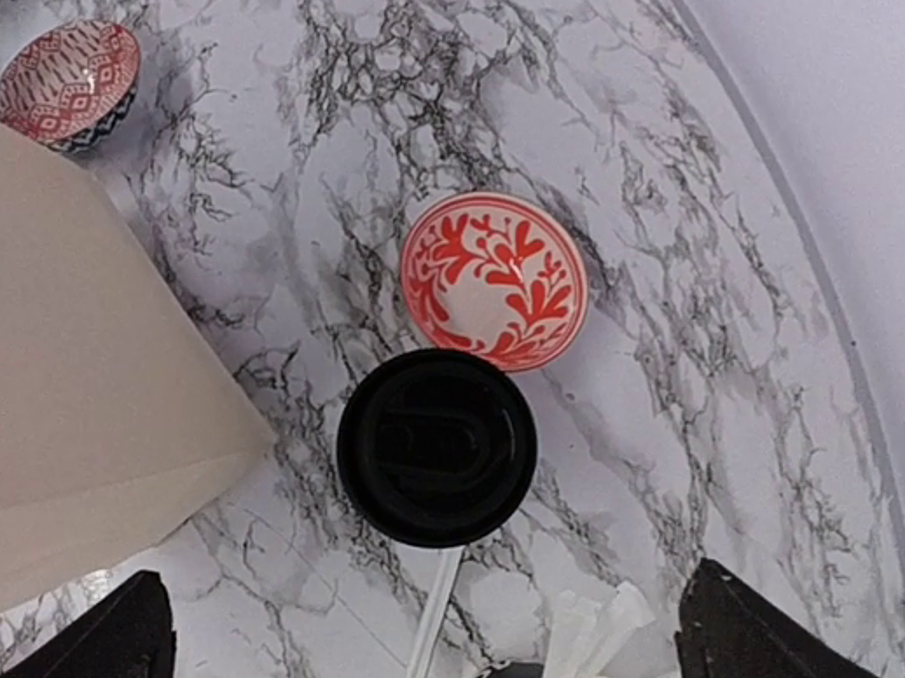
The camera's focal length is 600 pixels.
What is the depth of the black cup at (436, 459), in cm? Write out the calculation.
Actual span ~ 8.6 cm
Edges: (436, 350), (436, 547)
Span in the image = 547 - 350 = 197 px
Depth = focal length * actual span / span in the image = 600 * 8.6 / 197 = 26.2 cm
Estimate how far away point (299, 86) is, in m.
0.448
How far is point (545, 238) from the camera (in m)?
0.376
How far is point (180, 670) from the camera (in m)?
0.295
